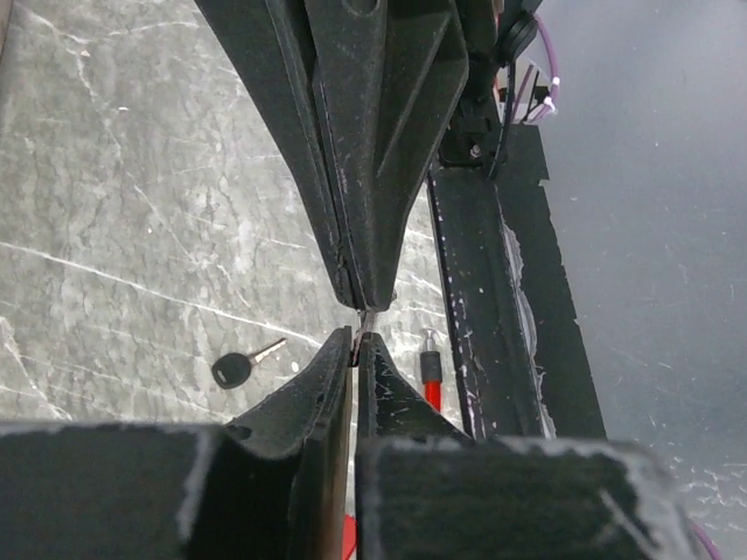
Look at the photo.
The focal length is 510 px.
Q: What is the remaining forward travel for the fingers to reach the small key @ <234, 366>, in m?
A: 0.119 m from the fingertips.
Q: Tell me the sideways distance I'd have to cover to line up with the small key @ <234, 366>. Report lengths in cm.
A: Close to 11.0 cm to the left.
